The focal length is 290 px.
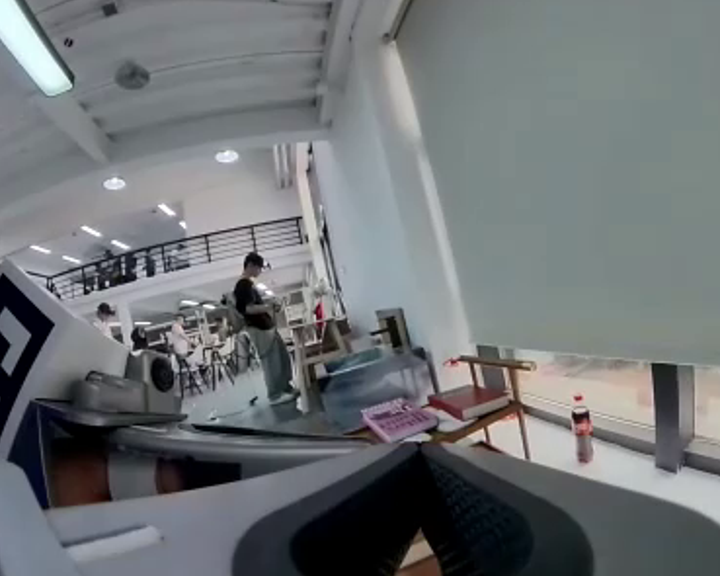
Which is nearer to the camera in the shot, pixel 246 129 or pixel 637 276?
pixel 637 276

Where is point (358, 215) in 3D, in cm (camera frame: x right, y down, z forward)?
(-2.2, -51.3, 208.8)

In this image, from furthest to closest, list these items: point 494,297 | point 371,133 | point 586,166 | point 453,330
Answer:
point 371,133 > point 453,330 > point 494,297 > point 586,166

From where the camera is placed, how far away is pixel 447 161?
4.022ft

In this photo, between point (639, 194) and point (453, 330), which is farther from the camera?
point (453, 330)

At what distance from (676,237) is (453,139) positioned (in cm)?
94.8

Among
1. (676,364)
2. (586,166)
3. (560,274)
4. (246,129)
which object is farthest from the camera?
(246,129)

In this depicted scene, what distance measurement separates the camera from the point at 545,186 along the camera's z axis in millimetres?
740

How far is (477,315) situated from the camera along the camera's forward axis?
125.8cm

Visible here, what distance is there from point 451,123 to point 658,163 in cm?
87.7

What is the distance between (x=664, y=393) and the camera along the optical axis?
47.8 centimetres

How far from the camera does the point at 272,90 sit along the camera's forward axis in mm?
2164

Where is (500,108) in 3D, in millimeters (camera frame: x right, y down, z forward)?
(453, -621, 838)

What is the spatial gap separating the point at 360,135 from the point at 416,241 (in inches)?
32.94

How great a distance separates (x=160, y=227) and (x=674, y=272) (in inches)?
247.19

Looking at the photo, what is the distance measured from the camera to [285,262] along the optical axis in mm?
4815

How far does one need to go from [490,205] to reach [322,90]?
1.782 metres

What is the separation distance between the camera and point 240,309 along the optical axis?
2.849m

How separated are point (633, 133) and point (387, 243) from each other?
1260 mm

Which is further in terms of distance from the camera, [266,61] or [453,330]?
[266,61]

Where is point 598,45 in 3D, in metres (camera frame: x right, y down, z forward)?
(0.538, -0.602, 0.447)

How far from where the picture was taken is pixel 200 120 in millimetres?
2246

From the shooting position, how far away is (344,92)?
189.2 cm
